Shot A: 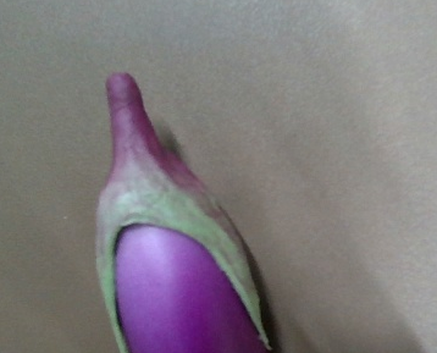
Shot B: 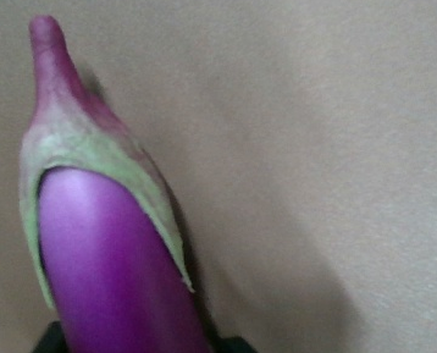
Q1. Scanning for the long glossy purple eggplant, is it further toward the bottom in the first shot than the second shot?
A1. yes

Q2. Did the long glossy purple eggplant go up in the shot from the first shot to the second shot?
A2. yes

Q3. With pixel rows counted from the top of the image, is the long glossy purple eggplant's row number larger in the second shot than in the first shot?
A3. no

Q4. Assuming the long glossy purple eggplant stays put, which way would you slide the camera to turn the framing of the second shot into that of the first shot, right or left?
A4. left

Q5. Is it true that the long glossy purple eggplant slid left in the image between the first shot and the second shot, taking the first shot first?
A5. yes

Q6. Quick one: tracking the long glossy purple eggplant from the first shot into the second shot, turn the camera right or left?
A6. left

